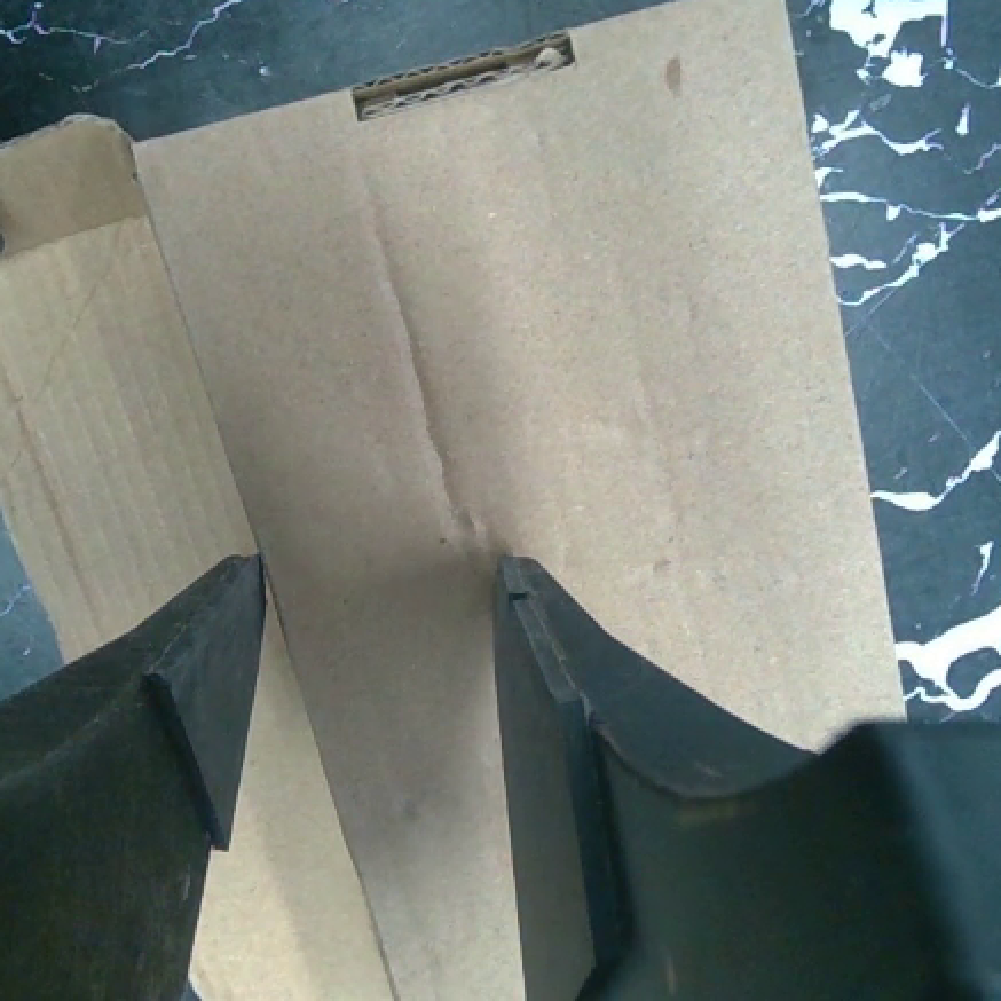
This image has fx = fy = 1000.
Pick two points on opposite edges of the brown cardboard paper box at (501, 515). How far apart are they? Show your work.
Physical size ≈ 14.8 cm
Edge pixels: (49, 607), (858, 444)
Size in the image = sqrt((858 - 49)^2 + (607 - 444)^2) = 825 px
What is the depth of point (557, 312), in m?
0.140
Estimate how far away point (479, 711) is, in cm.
15.3
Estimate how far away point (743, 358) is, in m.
0.142
